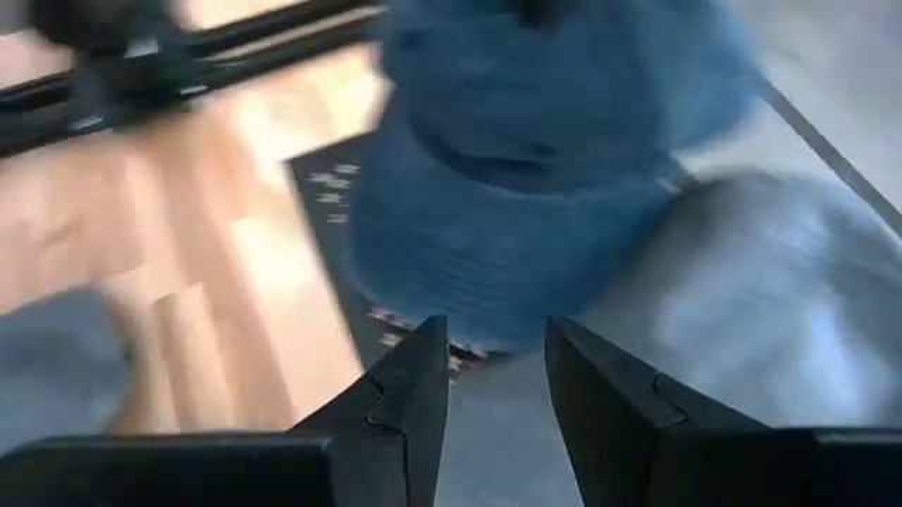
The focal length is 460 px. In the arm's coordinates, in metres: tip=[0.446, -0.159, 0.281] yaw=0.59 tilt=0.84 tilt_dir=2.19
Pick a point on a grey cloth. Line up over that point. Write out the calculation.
Grey cloth: at (64, 361)
Where the gripper would land: (489, 407)
Gap right in the image: about -0.314 m
Gap up in the image: about 0.049 m
Image right, in the arm's axes = (cos(yaw), sin(yaw)) = (cos(0.59), sin(0.59)) = (0.831, 0.556)
Image up, in the arm's axes = (-sin(yaw), cos(yaw)) = (-0.556, 0.831)
Move = gap right * image right + gap up * image up = -0.314 * (0.831, 0.556) + 0.049 * (-0.556, 0.831) = (-0.288, -0.134) m
Goal = tip + move = (0.446, -0.159) + (-0.288, -0.134) = (0.158, -0.293) m
Length of the move = sqrt((-0.288)^2 + (-0.134)^2) = 0.318 m
Lined up before moving (within 0.02 m)? 0.318 >= 0.02, so no
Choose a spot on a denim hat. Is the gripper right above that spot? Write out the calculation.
Denim hat: at (522, 173)
Where the gripper would land: (489, 407)
Gap right in the image: about 0.015 m
Gap up in the image: about 0.091 m
Image right, in the arm's axes = (cos(yaw), sin(yaw)) = (cos(0.59), sin(0.59)) = (0.831, 0.556)
Image up, in the arm's axes = (-sin(yaw), cos(yaw)) = (-0.556, 0.831)
Move = gap right * image right + gap up * image up = 0.015 * (0.831, 0.556) + 0.091 * (-0.556, 0.831) = (-0.038, 0.084) m
Goal = tip + move = (0.446, -0.159) + (-0.038, 0.084) = (0.408, -0.075) m
Length of the move = sqrt((-0.038)^2 + 0.084^2) = 0.092 m
Lined up (within 0.02 m)? 0.092 >= 0.02, so no
